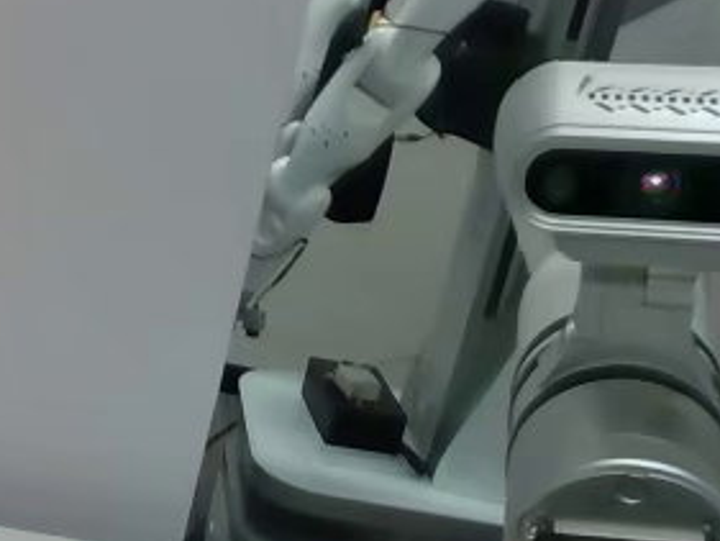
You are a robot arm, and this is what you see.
Between the spot at pixel (303, 478) and the spot at pixel (431, 175), what's closest to the camera?
=> spot at pixel (303, 478)
In this picture, how far from the camera is the spot at pixel (503, 357)? Measure in metres.
=> 2.05
Camera distance of the spot at pixel (190, 70)? Measure in metres.
=> 0.68
